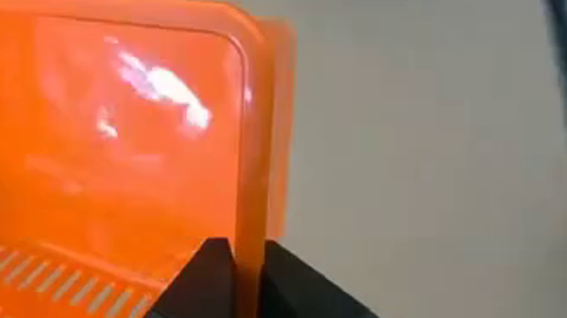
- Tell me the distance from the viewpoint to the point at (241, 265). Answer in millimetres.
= 93
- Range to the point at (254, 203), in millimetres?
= 89
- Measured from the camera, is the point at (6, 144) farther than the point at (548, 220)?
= nope
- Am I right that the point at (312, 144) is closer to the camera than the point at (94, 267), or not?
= nope
